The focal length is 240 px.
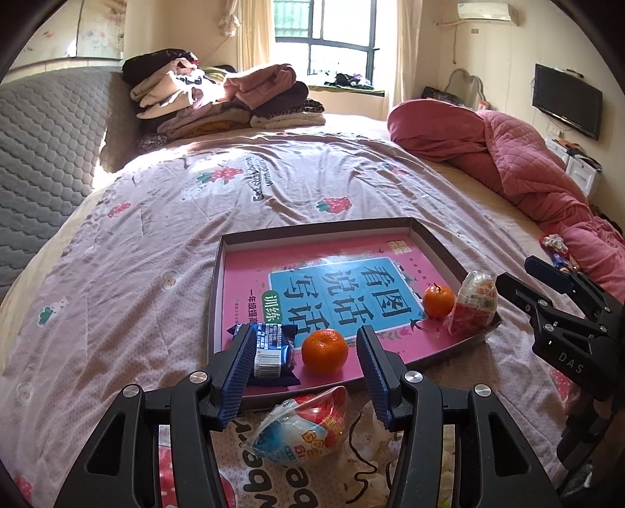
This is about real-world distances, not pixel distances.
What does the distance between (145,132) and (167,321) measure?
121.4 cm

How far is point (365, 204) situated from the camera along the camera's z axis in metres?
0.446

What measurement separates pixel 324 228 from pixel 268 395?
0.247m

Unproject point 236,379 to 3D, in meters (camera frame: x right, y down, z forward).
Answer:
(-0.028, 0.043, 0.084)

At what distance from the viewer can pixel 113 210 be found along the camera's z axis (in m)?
0.417

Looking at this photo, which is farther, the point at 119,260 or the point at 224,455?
the point at 119,260

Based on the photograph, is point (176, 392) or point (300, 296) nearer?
point (176, 392)

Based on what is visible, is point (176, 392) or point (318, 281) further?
point (318, 281)

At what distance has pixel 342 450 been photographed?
0.432 ft

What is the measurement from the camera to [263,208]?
420 mm

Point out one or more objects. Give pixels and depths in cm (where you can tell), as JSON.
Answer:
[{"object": "tangerine", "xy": [324, 350], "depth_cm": 18.9}, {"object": "shallow brown box", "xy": [320, 231], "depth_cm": 34.7}, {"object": "printed plastic bag", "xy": [299, 428], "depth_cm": 12.7}, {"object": "blue snack packet", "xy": [270, 348], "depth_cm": 19.7}, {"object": "pink quilt", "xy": [508, 164]}, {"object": "pink book", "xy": [352, 281], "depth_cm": 29.2}]

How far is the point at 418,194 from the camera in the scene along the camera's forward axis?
0.491 meters

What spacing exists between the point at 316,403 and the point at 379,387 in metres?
0.081

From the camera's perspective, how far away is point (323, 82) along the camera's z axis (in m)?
2.301

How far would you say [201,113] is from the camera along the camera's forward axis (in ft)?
3.027

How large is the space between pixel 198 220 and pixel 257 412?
33.3 cm

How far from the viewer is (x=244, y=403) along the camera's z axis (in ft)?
0.535

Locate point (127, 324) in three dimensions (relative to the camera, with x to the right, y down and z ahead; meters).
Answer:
(-0.215, 0.066, 0.221)
